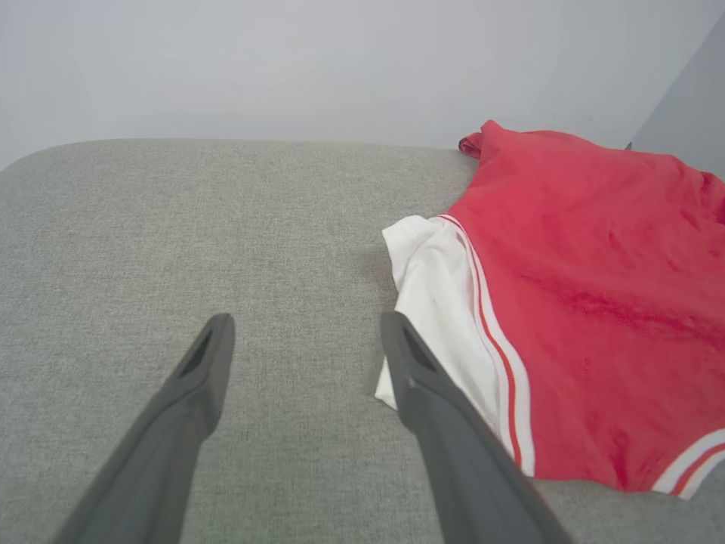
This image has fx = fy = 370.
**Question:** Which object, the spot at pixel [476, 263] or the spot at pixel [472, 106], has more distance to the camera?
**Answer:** the spot at pixel [472, 106]

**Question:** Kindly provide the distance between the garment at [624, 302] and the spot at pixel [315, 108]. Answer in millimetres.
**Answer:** about 481 mm

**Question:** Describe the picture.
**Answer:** An open two-fingered gripper is above a grey fabric-like surface, with a red and white garment lying on the right.

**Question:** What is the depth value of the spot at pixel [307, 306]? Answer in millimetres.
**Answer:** about 243 mm

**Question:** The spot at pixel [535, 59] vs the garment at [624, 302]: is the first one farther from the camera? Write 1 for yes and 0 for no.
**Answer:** 1

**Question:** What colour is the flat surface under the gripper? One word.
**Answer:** Grey

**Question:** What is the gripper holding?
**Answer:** Nothing, it's open.

